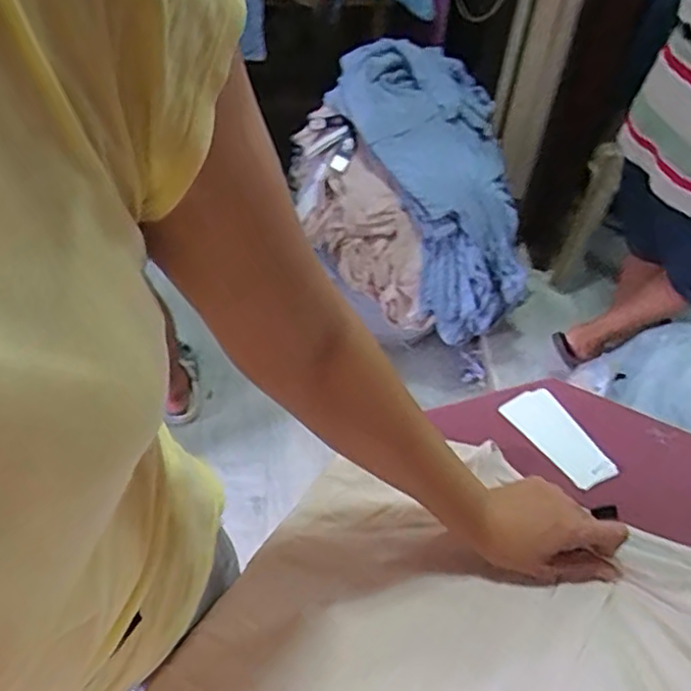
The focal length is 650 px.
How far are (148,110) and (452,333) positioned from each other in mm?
1328

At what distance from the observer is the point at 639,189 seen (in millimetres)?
1431

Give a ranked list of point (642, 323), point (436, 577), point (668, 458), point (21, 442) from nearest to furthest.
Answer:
point (21, 442) → point (436, 577) → point (668, 458) → point (642, 323)

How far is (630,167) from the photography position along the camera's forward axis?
1.45 m

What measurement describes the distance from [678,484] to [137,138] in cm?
57.1

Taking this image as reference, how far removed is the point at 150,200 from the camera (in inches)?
11.25

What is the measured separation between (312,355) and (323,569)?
0.22 m

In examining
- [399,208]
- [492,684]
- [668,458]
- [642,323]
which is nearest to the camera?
[492,684]

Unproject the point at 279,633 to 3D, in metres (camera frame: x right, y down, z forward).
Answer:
(-0.054, 0.235, 0.528)

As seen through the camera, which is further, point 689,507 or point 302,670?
point 689,507

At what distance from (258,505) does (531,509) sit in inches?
40.64

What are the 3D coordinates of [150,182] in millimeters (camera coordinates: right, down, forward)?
(-85, -70, 280)

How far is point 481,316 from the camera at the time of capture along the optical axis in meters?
1.56

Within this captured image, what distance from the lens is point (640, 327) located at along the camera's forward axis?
158.8cm

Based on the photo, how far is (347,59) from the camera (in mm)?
1494

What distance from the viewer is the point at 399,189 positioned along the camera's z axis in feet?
4.69

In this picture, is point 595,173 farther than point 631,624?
Yes

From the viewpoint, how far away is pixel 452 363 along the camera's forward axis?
1.79 m

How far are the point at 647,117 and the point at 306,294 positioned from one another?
1159 millimetres

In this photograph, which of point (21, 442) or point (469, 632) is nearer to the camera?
point (21, 442)

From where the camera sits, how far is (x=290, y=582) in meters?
0.55

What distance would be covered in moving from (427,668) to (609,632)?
14.9cm

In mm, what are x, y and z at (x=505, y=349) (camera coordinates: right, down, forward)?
(429, 10, 1738)
